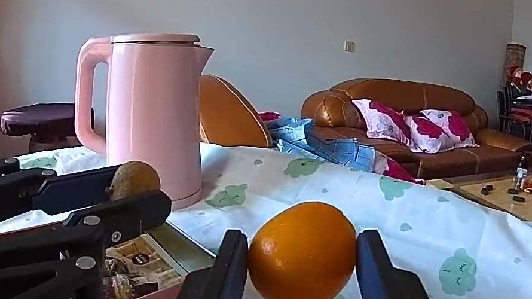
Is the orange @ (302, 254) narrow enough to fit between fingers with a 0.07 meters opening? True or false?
True
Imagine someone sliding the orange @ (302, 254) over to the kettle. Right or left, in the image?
Left
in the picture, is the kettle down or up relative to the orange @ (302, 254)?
Up
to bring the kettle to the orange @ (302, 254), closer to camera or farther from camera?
Closer
